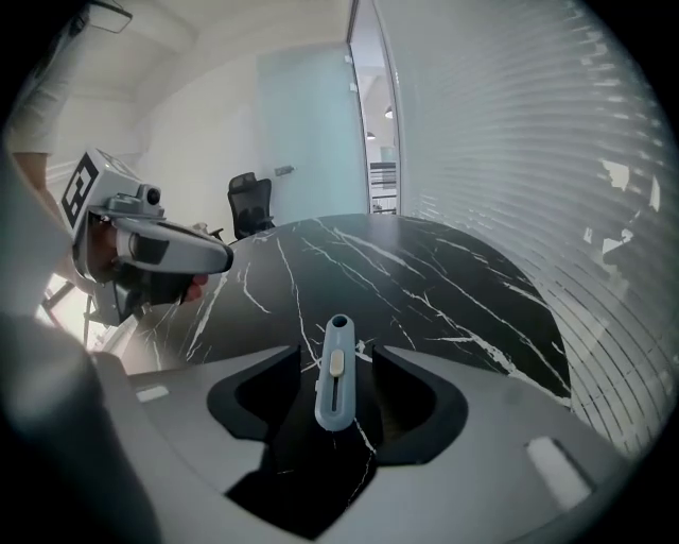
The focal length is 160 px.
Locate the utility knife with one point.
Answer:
[335, 375]

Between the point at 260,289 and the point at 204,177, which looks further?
the point at 204,177

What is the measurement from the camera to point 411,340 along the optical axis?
14.7cm

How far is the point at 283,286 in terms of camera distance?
26.4cm

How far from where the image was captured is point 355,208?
1.712 metres

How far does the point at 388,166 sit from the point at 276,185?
1334mm

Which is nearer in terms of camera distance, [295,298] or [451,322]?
[451,322]

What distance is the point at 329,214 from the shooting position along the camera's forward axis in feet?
5.656

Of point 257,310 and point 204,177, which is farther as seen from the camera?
point 204,177

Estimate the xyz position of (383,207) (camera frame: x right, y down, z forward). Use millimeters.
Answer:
(588, -823, 2038)

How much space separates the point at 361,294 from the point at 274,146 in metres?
1.829

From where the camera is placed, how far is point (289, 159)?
4.623 ft

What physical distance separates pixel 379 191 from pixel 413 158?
1.434m

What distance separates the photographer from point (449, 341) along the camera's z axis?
13.5cm

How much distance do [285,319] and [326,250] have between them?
0.198 metres

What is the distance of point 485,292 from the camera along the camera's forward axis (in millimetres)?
177

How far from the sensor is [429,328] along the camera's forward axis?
0.154 metres

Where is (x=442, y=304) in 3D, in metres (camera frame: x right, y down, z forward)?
(0.129, 0.045, 0.178)
